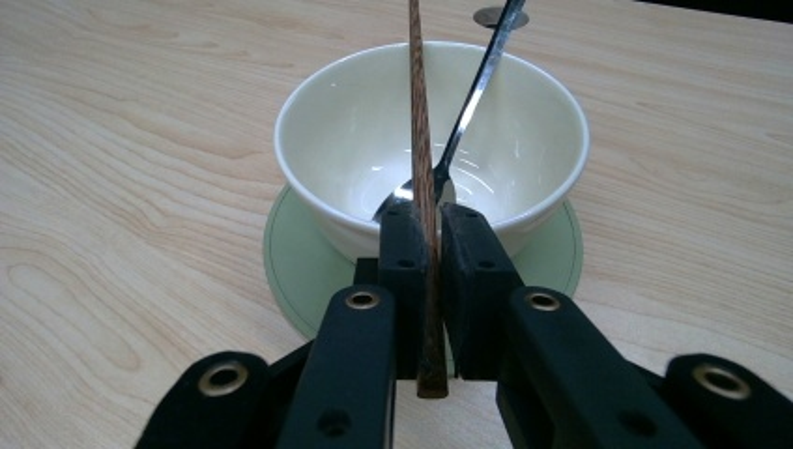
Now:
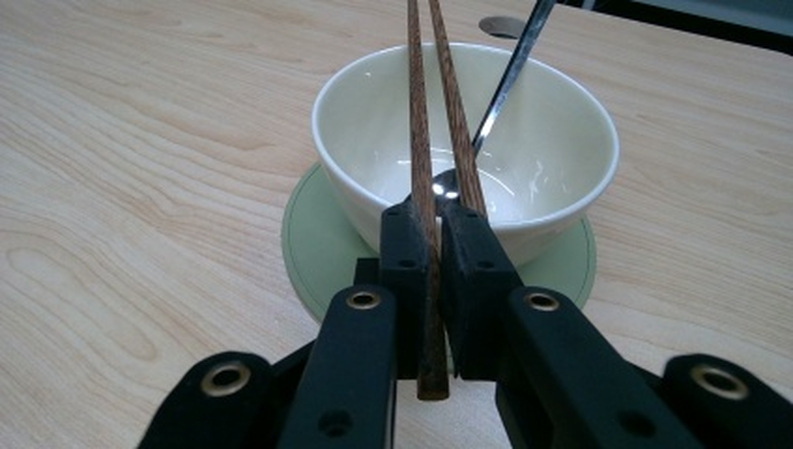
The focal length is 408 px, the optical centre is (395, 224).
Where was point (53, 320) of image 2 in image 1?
[46, 333]
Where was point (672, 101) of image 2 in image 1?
[674, 86]
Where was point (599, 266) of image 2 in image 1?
[586, 264]
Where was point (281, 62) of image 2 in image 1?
[272, 68]
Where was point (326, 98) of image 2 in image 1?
[292, 107]
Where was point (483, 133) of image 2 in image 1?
[460, 131]
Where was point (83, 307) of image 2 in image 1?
[74, 320]
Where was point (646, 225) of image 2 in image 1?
[639, 219]
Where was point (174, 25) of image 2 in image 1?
[172, 37]
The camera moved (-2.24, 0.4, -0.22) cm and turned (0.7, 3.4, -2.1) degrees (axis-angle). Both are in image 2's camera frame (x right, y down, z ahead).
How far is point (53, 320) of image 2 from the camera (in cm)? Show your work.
Match in image 1: (46, 333)
Lens distortion: small
Corrected for the turn = (46, 333) rotated by (-0.7, -3.4, 2.1) degrees = (-4, 331)
Parallax in x = -4 - 53 = -57 px
Pixels from centre = -4 - 395 = -399 px
Depth = (focal length × move right - pixels from centre × move ahead) / parallax = (408 × (-2.24) - (-399) × (-0.22)) / (-57) = (-913.92 - 87.78) / (-57) = -1001.7 / (-57) = 17.6 cm
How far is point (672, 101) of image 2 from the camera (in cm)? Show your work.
Match in image 1: (674, 86)
Lens distortion: small
Corrected for the turn = (674, 86) rotated by (-0.7, -3.4, 2.1) degrees = (643, 106)
Parallax in x = 643 - 672 = -29 px
Pixels from centre = 643 - 395 = 248 px
Depth = (focal length × move right - pixels from centre × move ahead) / parallax = (408 × (-2.24) - 248 × (-0.22)) / (-29) = (-913.92 - (-54.56)) / (-29) = -859.36 / (-29) = 29.6 cm
